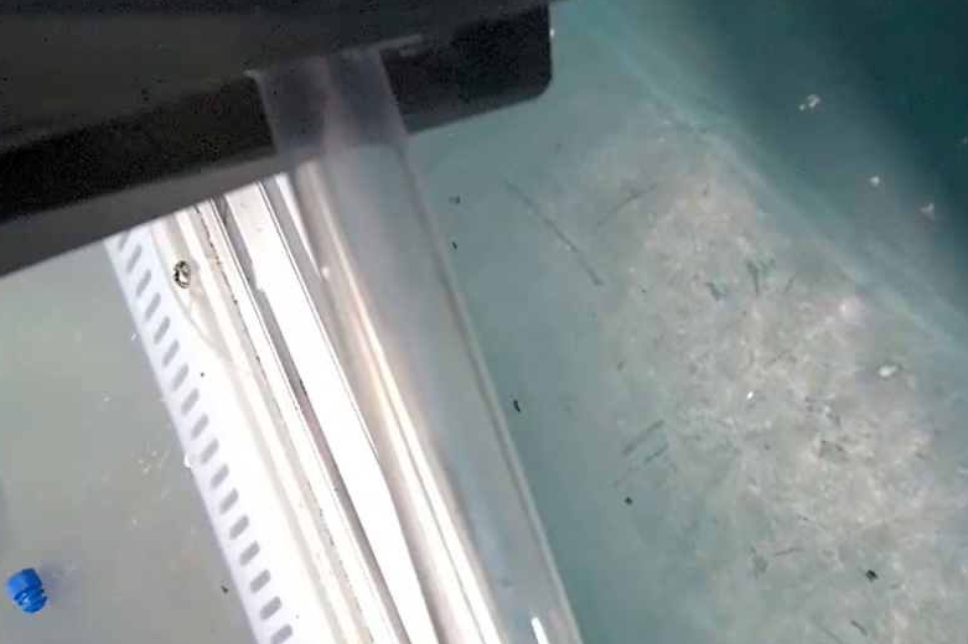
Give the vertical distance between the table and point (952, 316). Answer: 0 mm
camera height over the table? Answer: 179 mm
